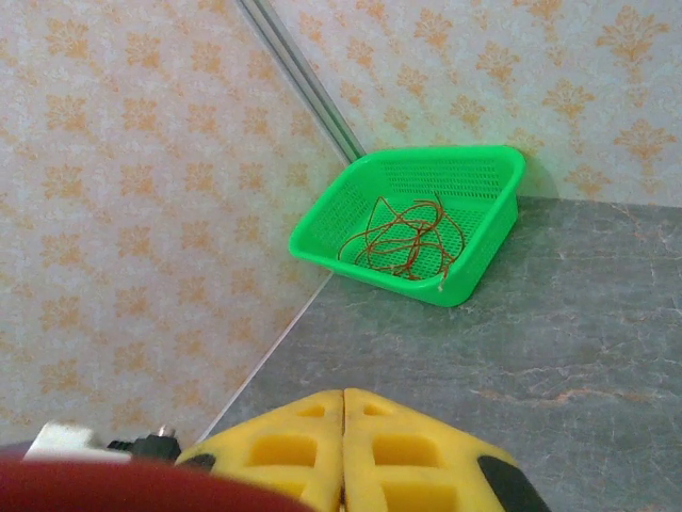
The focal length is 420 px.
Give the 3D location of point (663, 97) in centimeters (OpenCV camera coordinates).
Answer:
(32.3, -15.7, 41.9)

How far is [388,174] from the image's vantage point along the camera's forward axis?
80.6cm

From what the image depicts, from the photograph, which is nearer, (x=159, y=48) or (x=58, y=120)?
(x=58, y=120)

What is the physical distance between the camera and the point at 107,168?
1.954 feet

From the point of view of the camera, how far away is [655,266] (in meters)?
0.462

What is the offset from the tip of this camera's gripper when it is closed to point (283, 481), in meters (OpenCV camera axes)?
(-0.009, -0.003, -0.035)

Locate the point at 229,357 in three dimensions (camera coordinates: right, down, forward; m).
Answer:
(-0.213, 0.194, 0.766)

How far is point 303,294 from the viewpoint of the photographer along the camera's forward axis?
2.767 feet

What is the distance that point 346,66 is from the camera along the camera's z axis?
2.236ft

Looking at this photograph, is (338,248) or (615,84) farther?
(338,248)

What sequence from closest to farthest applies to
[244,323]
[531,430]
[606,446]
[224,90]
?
[606,446] → [531,430] → [224,90] → [244,323]

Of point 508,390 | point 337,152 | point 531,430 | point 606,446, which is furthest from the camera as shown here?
point 337,152

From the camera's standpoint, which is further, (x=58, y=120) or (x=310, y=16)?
(x=310, y=16)

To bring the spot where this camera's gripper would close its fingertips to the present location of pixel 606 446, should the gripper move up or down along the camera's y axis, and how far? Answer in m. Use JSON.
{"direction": "down", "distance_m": 0.142}

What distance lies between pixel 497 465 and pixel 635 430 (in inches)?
16.36

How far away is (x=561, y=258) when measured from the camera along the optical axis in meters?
0.537

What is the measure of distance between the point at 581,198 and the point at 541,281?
0.485 ft

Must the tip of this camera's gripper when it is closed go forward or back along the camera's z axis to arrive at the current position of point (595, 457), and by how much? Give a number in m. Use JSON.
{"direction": "forward", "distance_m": 0.284}

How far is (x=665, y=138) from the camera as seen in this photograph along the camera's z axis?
44.9 centimetres

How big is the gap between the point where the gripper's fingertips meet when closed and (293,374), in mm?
596

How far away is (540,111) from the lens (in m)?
0.519

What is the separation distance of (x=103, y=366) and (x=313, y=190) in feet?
1.533

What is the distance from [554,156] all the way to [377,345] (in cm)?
35.7

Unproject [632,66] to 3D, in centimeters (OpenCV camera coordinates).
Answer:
(28.9, -18.7, 41.6)

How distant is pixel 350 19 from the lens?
0.599 metres

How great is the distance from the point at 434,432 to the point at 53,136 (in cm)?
65.6

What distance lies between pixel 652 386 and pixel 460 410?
0.187 meters
